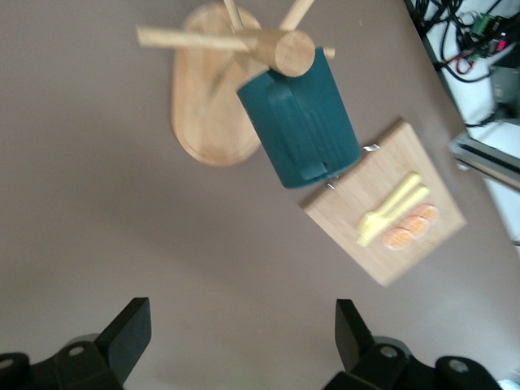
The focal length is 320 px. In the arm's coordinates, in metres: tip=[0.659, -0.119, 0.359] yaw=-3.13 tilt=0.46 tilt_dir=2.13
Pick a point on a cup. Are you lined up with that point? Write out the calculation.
Cup: at (302, 122)
Spot straight below the gripper: (195, 136)
Gap right in the picture ≈ 0.067 m
Gap up in the picture ≈ 0.075 m
Picture right, in the arm's axes = (cos(yaw), sin(yaw)) = (cos(-3.13), sin(-3.13)) = (-1.000, -0.012)
Picture up, in the arm's axes = (-sin(yaw), cos(yaw)) = (0.012, -1.000)
Move = gap right · picture right + gap up · picture up = 0.067 · (-1.000, -0.012) + 0.075 · (0.012, -1.000) = (-0.066, -0.076) m
Goal = tip + move = (0.659, -0.119) + (-0.066, -0.076) = (0.593, -0.195) m
Length of the move = √((-0.066)² + (-0.076)²) = 0.101 m
Lined up (within 0.02 m)? 0.101 ≥ 0.02, so no
